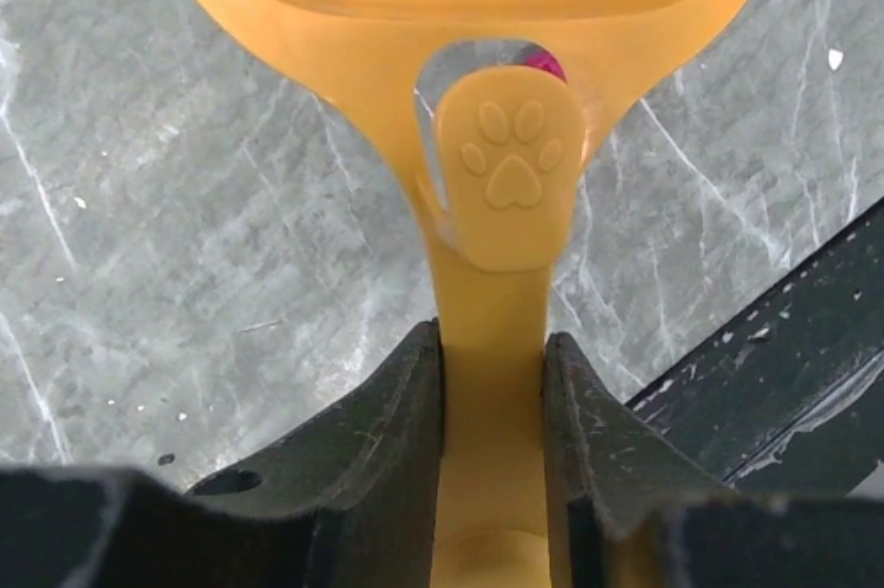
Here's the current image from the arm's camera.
Measured sideways from the fingers, the position of the orange slotted scoop at (342, 22) is 2.2cm to the left.
The along-axis distance from the fingertips to the orange slotted scoop at (342, 22) works out to 1.8cm.
